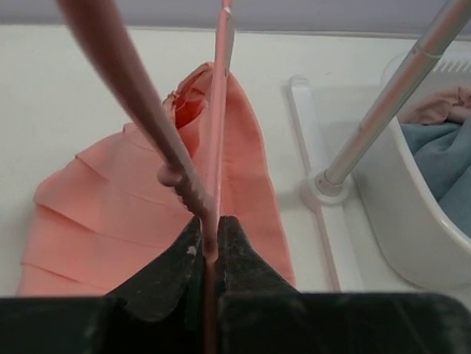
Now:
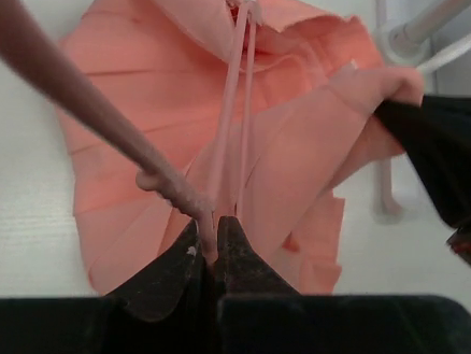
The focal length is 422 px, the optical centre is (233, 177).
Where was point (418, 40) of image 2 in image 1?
[338, 181]
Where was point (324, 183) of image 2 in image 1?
hidden
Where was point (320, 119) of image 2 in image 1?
hidden
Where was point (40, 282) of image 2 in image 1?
out of view
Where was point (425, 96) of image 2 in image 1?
moved
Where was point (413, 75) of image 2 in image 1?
moved
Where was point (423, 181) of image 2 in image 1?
hidden
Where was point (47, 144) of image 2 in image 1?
hidden
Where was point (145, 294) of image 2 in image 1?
on the gripper
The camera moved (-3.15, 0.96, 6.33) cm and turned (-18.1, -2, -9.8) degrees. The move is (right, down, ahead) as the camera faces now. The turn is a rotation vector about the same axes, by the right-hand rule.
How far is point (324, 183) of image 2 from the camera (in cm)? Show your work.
Match in image 1: hidden, so can't triangulate
Depth by eye: about 24.6 cm
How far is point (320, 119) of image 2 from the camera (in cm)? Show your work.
Match in image 1: hidden, so can't triangulate
Depth by eye: about 23.6 cm
